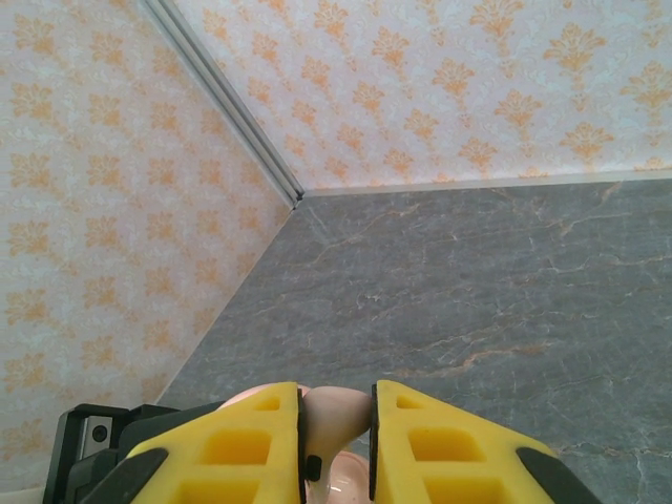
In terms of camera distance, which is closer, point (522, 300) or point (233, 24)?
point (522, 300)

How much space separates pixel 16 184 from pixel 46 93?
0.446 ft

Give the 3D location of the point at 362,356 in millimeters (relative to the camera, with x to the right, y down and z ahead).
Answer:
(28, 133, 506)

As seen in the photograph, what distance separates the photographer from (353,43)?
1.898 ft

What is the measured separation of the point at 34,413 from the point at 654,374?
29.71 inches

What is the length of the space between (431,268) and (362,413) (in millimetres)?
477

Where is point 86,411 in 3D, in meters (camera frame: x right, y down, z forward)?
(-0.096, 0.061, 0.154)

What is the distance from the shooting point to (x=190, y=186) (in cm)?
74.9

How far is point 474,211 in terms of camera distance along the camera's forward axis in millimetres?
587

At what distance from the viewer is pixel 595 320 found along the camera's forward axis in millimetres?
399

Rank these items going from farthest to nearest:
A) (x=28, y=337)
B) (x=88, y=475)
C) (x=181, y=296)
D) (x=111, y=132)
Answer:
(x=181, y=296) > (x=111, y=132) > (x=28, y=337) > (x=88, y=475)

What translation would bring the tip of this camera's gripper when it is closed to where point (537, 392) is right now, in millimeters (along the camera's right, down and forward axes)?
(184, 99, 288)

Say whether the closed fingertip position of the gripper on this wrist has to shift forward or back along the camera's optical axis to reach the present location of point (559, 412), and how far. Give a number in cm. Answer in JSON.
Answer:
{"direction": "forward", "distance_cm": 26.8}

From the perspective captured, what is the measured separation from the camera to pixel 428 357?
461 mm

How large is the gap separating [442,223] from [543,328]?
225 mm

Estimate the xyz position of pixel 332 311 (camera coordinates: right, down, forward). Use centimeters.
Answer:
(-1.1, 9.0, 58.7)

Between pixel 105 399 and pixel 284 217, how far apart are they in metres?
0.481

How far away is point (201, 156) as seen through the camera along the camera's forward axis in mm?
763

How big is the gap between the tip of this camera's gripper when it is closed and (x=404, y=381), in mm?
387

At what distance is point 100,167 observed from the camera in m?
0.633

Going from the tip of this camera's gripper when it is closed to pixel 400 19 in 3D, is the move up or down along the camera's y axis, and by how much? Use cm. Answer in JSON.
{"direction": "up", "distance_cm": 32.7}

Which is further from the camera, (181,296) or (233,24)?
(181,296)

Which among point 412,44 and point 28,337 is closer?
point 412,44

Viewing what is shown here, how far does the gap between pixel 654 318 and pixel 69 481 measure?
0.450m

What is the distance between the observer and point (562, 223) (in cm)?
49.8

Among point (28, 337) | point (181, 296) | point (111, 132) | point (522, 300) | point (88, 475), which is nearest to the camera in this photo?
point (88, 475)

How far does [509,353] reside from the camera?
0.420 meters
